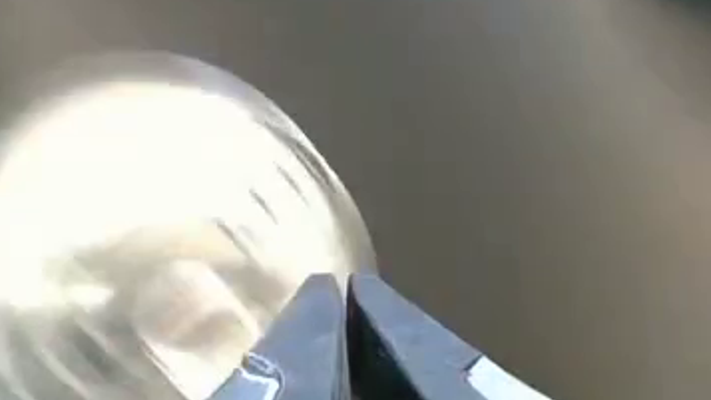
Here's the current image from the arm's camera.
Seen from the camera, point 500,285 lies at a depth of 19.2cm.
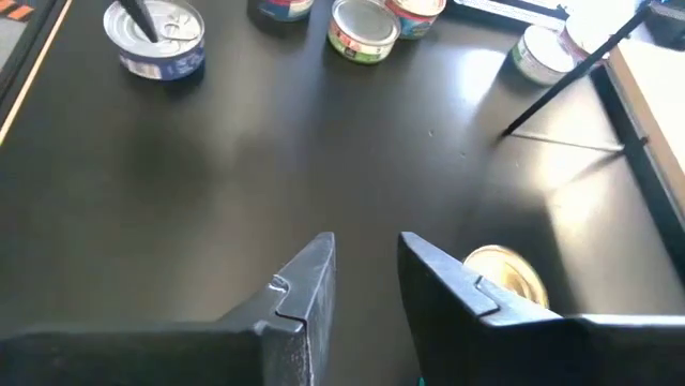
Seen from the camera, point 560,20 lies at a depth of 58.8cm.
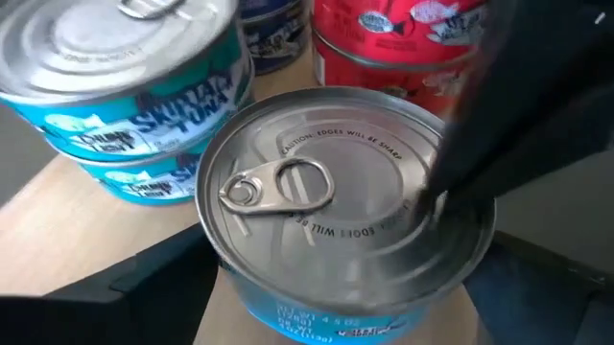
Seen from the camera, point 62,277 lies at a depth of 11.5cm.
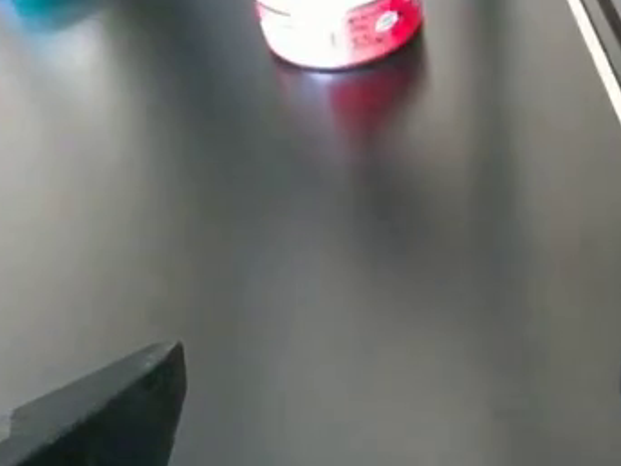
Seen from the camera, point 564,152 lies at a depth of 23.1cm.
